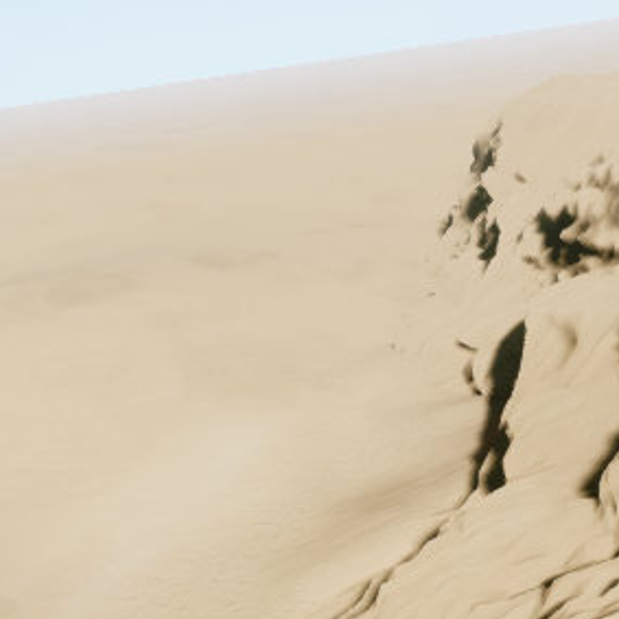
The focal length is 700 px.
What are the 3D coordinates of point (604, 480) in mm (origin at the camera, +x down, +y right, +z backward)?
(5002, 8574, -21323)

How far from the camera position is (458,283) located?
5399 cm

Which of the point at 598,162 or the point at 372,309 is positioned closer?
the point at 598,162

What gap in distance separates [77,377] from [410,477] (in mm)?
20292

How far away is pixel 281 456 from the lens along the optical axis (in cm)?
3762

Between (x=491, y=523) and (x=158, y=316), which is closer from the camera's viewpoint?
(x=491, y=523)

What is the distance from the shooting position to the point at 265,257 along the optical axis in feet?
225

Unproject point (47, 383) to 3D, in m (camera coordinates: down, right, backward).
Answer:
(4.37, -15.49, -40.11)

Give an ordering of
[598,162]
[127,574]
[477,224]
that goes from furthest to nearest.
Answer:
[477,224] → [598,162] → [127,574]

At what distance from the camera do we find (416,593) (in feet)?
67.8

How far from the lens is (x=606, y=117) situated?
56.6 m

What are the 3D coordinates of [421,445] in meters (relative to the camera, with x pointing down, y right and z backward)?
(7.04, 5.65, -36.98)

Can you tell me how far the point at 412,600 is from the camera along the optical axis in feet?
67.1

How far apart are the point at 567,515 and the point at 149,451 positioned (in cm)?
2218

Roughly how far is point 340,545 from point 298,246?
47945mm

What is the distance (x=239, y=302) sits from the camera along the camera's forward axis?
53487mm

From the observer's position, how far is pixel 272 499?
34.5m

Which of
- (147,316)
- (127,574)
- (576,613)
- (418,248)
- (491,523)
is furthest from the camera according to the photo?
(418,248)

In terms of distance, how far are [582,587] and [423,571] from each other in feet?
17.4

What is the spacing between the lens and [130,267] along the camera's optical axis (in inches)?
2449

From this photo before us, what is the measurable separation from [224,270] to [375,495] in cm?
3294

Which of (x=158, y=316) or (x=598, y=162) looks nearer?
(x=598, y=162)

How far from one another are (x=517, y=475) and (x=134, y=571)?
16.7 meters
